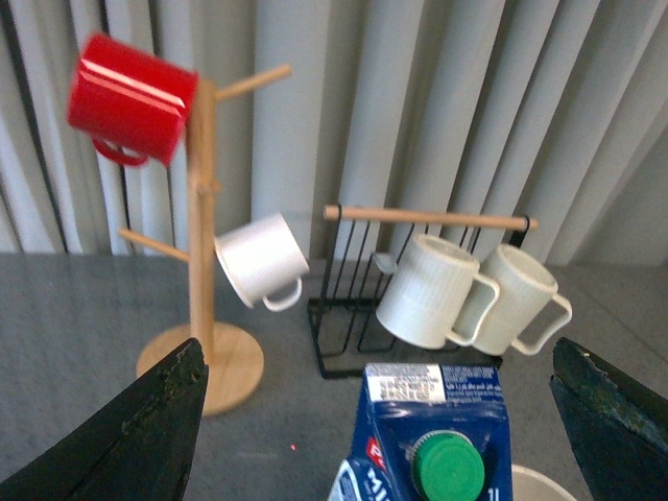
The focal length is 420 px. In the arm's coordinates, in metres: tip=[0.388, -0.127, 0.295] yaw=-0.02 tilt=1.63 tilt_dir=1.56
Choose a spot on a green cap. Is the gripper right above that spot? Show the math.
Green cap: pixel (449, 469)
Going straight down, the gripper lands: below the image
Gap right in the image ~ 0.058 m
Gap up in the image ~ 0.037 m
Image right, in the arm's axes = (cos(yaw), sin(yaw)) = (cos(-0.02), sin(-0.02)) = (1.000, -0.020)
Image up, in the arm's axes = (-sin(yaw), cos(yaw)) = (0.020, 1.000)
Move = gap right * image right + gap up * image up = 0.058 * (1.000, -0.020) + 0.037 * (0.020, 1.000) = (0.059, 0.036) m
Goal = tip + move = (0.388, -0.127) + (0.059, 0.036) = (0.447, -0.091) m
Distance to move = sqrt(0.059**2 + 0.036**2) = 0.069 m
Lined up (within 0.02 m)? 0.069 >= 0.02, so no
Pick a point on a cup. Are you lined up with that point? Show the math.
Cup: pixel (261, 258)
Going straight down, the gripper lands: below the image
Gap right in the image ~ -0.052 m
Gap up in the image ~ 0.247 m
Image right, in the arm's axes = (cos(yaw), sin(yaw)) = (cos(-0.02), sin(-0.02)) = (1.000, -0.020)
Image up, in the arm's axes = (-sin(yaw), cos(yaw)) = (0.020, 1.000)
Move = gap right * image right + gap up * image up = -0.052 * (1.000, -0.020) + 0.247 * (0.020, 1.000) = (-0.047, 0.248) m
Goal = tip + move = (0.388, -0.127) + (-0.047, 0.248) = (0.341, 0.121) m
Distance to move = sqrt((-0.047)**2 + 0.248**2) = 0.252 m
Lined up (within 0.02 m)? 0.252 >= 0.02, so no
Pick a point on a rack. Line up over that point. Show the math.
Rack: pixel (351, 339)
Going straight down, the gripper lands: below the image
Gap right in the image ~ 0.059 m
Gap up in the image ~ 0.336 m
Image right, in the arm's axes = (cos(yaw), sin(yaw)) = (cos(-0.02), sin(-0.02)) = (1.000, -0.020)
Image up, in the arm's axes = (-sin(yaw), cos(yaw)) = (0.020, 1.000)
Move = gap right * image right + gap up * image up = 0.059 * (1.000, -0.020) + 0.336 * (0.020, 1.000) = (0.066, 0.335) m
Goal = tip + move = (0.388, -0.127) + (0.066, 0.335) = (0.454, 0.208) m
Distance to move = sqrt(0.066**2 + 0.335**2) = 0.341 m
Already lined up (within 0.02 m)? 0.341 >= 0.02, so no
